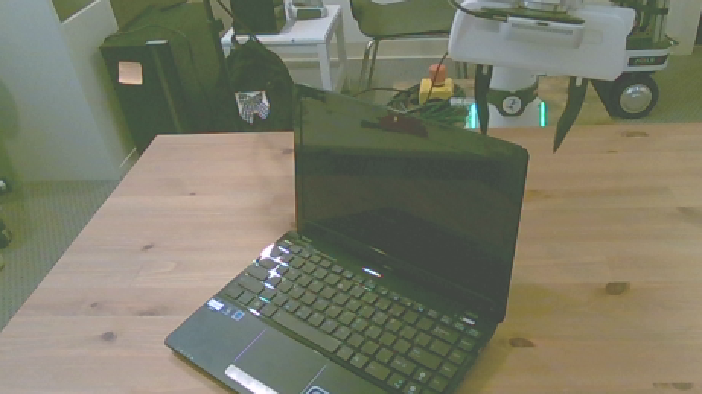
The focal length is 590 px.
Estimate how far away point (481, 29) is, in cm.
67.0
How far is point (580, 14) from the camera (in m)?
0.649
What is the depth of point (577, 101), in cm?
69.4
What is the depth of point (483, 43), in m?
0.675
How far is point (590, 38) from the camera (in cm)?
66.0
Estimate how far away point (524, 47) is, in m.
0.671
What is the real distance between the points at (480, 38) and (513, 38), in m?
0.038
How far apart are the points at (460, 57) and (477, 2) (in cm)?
6.6
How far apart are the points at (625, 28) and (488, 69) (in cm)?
15.6
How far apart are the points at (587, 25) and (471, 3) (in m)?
0.129
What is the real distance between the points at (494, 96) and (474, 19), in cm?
9.5
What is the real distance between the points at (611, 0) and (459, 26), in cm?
16.9
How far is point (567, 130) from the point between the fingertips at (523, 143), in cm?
5.7
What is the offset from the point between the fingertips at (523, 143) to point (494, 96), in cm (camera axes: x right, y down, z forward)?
-4.0, -5.5, -3.0
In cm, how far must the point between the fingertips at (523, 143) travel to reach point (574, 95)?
8.8
